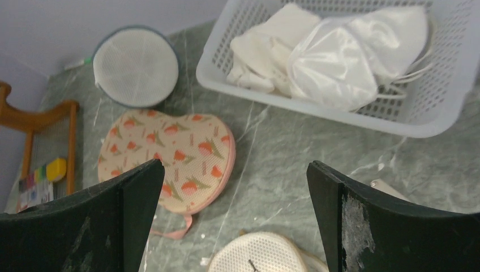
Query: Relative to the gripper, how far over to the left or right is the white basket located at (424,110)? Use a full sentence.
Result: The TCP must translate sideways to align with the white basket, by 22.3 centimetres to the right.
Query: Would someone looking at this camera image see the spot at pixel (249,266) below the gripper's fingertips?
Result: Yes.
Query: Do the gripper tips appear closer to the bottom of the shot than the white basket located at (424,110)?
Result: Yes.
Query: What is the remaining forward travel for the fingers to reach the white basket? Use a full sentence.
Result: In the pointing direction, the distance still to close between the jaws and the white basket is 13.2 centimetres.
